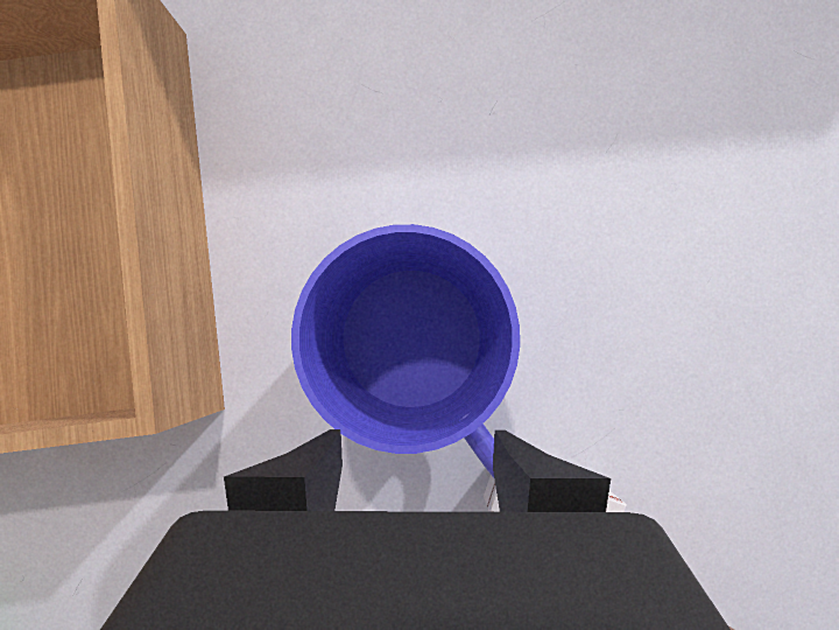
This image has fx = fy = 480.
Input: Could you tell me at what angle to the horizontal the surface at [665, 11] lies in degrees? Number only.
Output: 0
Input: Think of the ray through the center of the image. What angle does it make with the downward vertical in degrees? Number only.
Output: 3
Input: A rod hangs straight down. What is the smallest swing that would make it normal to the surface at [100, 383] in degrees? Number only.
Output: 0
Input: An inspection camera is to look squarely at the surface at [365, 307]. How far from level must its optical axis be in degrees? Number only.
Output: 90
